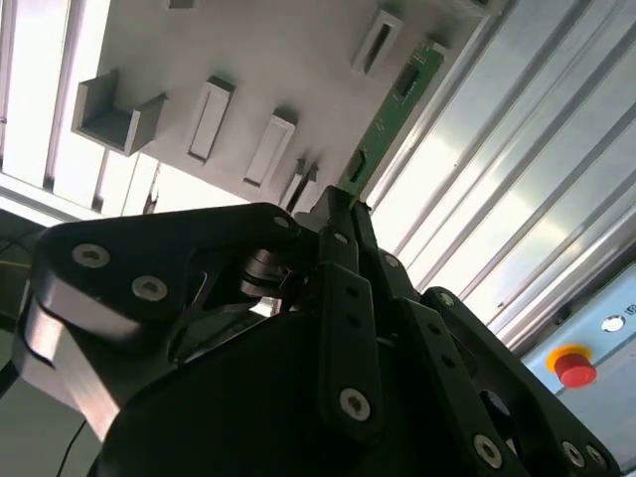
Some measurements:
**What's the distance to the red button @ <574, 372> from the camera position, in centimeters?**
about 32.6cm

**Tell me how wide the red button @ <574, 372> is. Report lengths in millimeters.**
about 27mm

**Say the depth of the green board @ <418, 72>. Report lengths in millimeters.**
about 156mm

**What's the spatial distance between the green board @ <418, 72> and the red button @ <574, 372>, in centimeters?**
about 30.3cm

